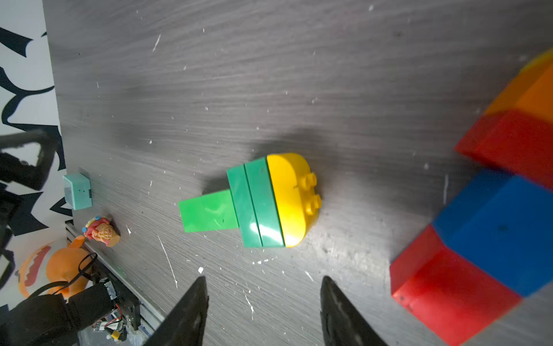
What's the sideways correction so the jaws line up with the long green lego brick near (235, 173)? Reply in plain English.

Approximately 2.7 cm to the left.

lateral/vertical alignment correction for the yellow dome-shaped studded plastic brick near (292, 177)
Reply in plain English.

Roughly 1.6 cm to the right and 2.9 cm up.

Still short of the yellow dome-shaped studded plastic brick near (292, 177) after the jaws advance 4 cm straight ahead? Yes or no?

Yes.

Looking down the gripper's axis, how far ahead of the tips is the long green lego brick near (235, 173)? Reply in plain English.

Looks like 7.3 cm.

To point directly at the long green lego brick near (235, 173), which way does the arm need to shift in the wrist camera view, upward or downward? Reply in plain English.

Shift up, then it points at the long green lego brick near (235, 173).

